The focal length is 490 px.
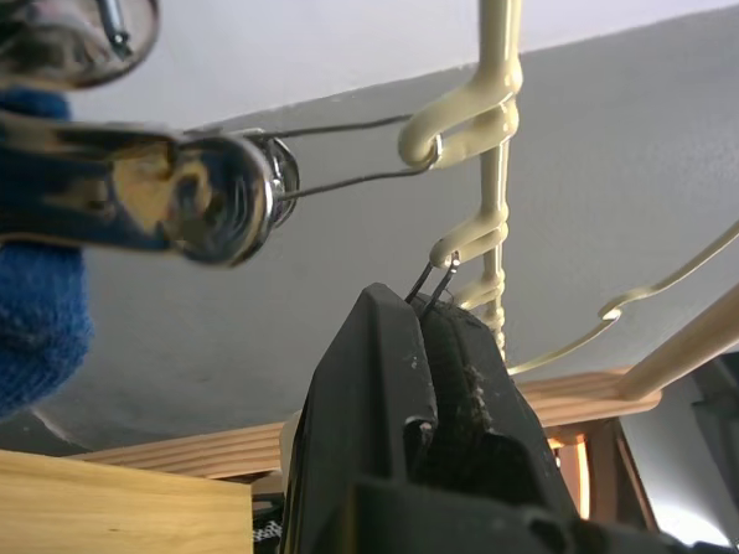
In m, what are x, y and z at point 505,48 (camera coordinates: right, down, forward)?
(0.023, -0.039, 0.083)

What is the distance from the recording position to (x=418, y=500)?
1.85 inches

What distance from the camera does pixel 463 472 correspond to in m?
0.06

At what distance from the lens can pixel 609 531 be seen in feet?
0.16

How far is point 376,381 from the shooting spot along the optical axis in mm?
64

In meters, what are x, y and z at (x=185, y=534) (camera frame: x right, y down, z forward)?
(-0.132, 0.185, 0.342)

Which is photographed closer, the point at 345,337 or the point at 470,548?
the point at 470,548

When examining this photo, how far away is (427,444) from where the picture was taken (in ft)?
0.20

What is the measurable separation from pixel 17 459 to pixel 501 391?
0.30 meters

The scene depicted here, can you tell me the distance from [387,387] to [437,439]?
0.01m

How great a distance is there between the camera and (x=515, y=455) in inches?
2.47

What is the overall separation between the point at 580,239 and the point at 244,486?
21.79 inches

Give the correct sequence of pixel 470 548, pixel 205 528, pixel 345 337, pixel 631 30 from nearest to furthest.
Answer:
pixel 470 548 → pixel 345 337 → pixel 205 528 → pixel 631 30

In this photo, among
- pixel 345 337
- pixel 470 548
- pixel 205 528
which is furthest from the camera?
pixel 205 528

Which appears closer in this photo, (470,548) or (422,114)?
(470,548)

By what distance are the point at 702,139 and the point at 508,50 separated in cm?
76.7

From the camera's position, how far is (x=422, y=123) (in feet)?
0.33

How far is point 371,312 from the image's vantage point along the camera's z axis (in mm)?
77

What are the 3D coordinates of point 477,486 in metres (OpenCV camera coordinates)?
(0.014, 0.027, 0.063)

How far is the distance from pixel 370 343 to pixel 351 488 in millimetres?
24

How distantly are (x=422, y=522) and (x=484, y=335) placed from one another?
1.58 inches

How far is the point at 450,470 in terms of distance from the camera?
2.54 inches

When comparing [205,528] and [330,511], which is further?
[205,528]
